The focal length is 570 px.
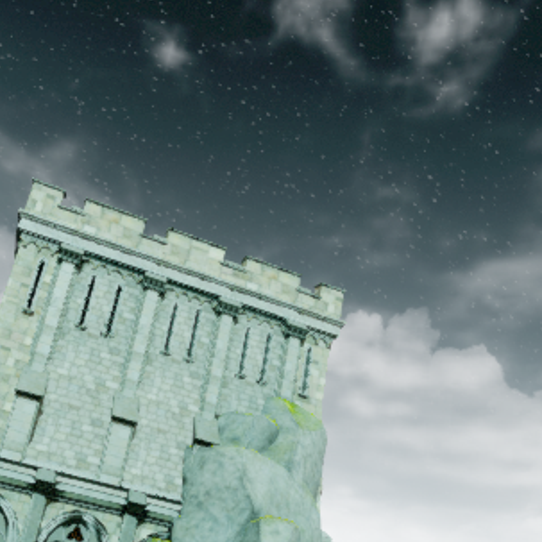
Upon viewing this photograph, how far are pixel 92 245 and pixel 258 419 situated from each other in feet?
30.4

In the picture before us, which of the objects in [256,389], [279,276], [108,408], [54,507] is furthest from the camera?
[279,276]

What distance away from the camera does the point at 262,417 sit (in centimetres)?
2111

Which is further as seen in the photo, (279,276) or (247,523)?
(279,276)

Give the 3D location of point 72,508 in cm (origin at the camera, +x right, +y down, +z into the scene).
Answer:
(-668, 801, 1747)

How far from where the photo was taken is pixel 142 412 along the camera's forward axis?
20138mm

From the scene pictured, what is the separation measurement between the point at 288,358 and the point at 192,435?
543 centimetres

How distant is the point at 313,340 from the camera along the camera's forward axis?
25.1 meters

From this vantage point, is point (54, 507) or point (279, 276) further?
point (279, 276)

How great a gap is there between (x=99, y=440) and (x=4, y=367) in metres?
4.23

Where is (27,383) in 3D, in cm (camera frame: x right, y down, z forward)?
(-833, 383, 1824)

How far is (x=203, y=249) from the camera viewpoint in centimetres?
2422

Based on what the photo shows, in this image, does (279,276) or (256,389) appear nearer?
(256,389)

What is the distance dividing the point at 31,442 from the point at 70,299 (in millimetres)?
5688

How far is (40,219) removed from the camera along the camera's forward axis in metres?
21.4

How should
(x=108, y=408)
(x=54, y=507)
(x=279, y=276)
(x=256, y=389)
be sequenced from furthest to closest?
(x=279, y=276), (x=256, y=389), (x=108, y=408), (x=54, y=507)

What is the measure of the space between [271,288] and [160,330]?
534 cm

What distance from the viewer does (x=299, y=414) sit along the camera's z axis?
22558 millimetres

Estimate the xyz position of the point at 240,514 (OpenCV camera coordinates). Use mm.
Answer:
(-998, 8243, 18281)

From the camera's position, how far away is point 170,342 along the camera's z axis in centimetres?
2204

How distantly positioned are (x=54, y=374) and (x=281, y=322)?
9789 mm

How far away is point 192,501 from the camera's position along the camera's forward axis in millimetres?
18764

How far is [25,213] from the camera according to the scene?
21.2 m
